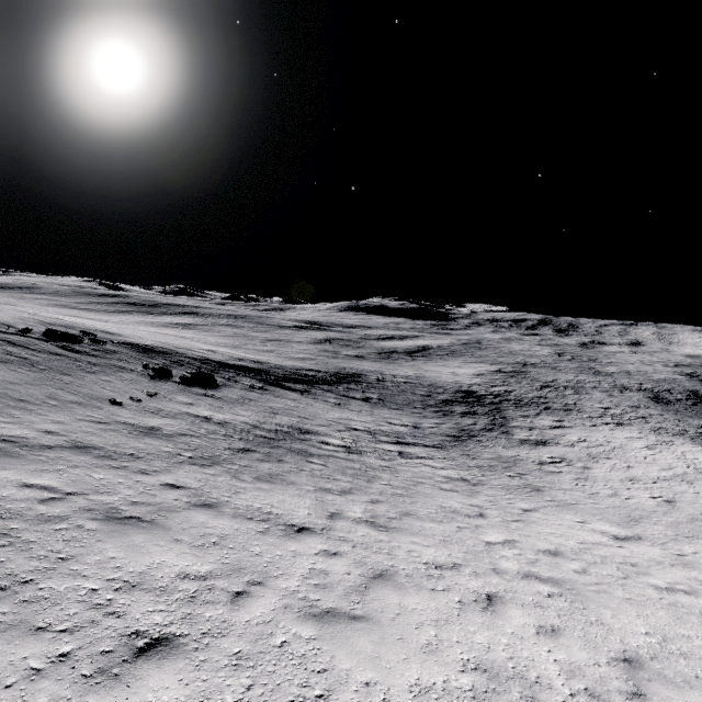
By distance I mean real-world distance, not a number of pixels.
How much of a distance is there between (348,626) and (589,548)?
29.8 feet

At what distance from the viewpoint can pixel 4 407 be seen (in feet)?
34.3

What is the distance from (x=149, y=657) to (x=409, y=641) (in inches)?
136

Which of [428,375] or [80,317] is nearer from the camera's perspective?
[428,375]

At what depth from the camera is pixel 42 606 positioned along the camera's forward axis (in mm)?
4230

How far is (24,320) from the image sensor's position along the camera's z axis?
2339 centimetres

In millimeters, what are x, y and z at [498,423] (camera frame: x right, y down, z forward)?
(12452, 6156, 29625)

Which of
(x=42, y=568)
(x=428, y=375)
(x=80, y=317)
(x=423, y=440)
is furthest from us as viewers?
(x=80, y=317)

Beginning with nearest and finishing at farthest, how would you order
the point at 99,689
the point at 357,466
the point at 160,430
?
the point at 99,689 → the point at 160,430 → the point at 357,466

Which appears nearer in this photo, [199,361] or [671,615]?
[671,615]

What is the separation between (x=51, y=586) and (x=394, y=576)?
18.0 ft

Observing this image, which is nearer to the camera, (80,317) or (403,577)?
(403,577)

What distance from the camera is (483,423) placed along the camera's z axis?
29266 millimetres

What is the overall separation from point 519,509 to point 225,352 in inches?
1251

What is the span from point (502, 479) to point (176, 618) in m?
16.5

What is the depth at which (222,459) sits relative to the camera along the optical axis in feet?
37.9

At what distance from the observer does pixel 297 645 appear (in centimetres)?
461

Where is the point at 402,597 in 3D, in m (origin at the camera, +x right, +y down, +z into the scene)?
(0.91, 4.40, 6.27)

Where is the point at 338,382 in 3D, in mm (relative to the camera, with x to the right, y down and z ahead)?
(-1284, 3181, 35719)

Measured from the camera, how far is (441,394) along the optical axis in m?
37.5

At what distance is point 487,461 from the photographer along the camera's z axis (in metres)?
20.5

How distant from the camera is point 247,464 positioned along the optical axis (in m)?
11.7

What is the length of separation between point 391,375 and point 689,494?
95.4 feet
